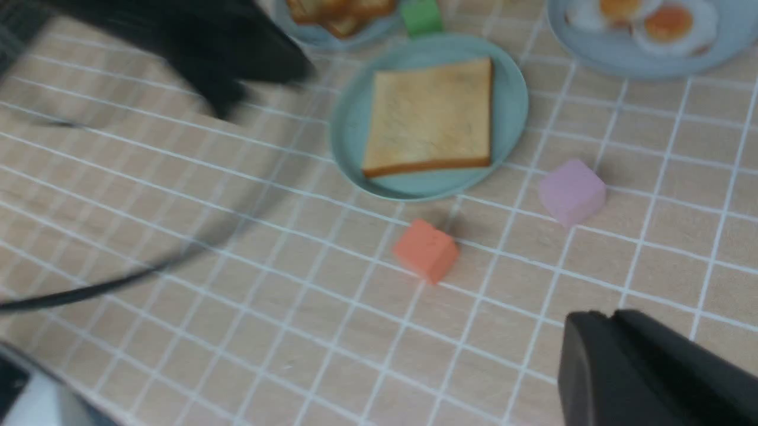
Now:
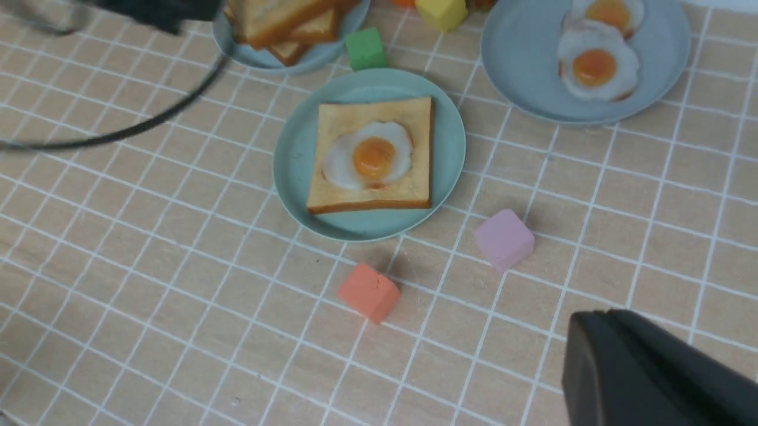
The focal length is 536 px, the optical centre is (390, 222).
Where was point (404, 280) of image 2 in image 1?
[462, 240]
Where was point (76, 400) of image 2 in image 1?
[132, 364]
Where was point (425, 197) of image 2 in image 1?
[484, 154]
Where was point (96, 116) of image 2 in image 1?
[160, 99]
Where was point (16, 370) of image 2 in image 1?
[77, 337]
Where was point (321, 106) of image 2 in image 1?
[377, 74]
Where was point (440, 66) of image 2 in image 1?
[500, 30]
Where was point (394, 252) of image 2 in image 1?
[452, 212]
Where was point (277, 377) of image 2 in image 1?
[331, 340]
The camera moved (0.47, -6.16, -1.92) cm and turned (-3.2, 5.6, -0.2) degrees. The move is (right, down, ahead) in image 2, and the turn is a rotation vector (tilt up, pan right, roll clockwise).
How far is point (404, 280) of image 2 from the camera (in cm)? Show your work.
Match in image 1: (462, 240)
Lens distortion: small
Without the rotation = (462, 240) rotated by (3.2, -5.6, 0.2) degrees = (409, 210)
Shift in y = 210 - 280 = -70 px
Pixels from centre = 210 - 222 = -12 px
Depth = (focal length · move down - pixels from centre · move ahead) / shift = (536 · (-6.16) - (-12) · (-1.92)) / (-70) = (-3301.76 - 23.04) / (-70) = -3324.8 / (-70) = 47.5 cm
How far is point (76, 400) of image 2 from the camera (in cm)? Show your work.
Match in image 1: (132, 364)
Lens distortion: small
Without the rotation = (132, 364) rotated by (3.2, -5.6, 0.2) degrees = (68, 338)
Shift in y = 338 - 400 = -62 px
Pixels from centre = 338 - 222 = 116 px
Depth = (focal length · move down - pixels from centre · move ahead) / shift = (536 · (-6.16) - 116 · (-1.92)) / (-62) = (-3301.76 - (-222.72)) / (-62) = -3079.04 / (-62) = 49.7 cm
